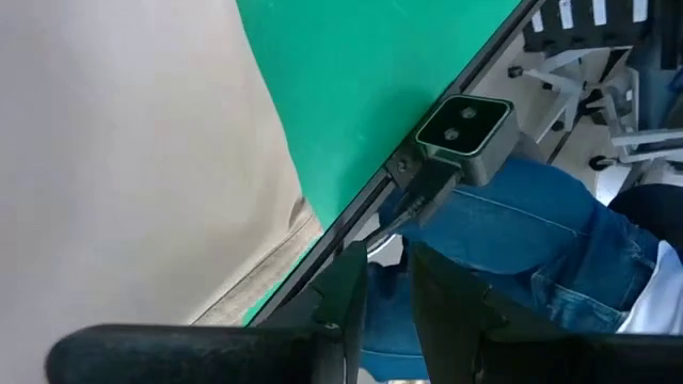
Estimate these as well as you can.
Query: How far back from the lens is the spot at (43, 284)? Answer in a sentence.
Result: The camera is separated from the spot at (43, 284) by 5.0 in.
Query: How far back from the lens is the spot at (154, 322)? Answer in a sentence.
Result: The camera is separated from the spot at (154, 322) by 6.1 in.
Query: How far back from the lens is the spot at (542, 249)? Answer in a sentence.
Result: The camera is separated from the spot at (542, 249) by 22.9 in.
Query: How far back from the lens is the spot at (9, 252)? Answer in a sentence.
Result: The camera is separated from the spot at (9, 252) by 4.7 in.
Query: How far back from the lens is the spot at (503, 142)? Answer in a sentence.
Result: The camera is separated from the spot at (503, 142) by 7.6 in.
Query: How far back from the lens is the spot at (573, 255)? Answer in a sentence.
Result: The camera is separated from the spot at (573, 255) by 23.3 in.
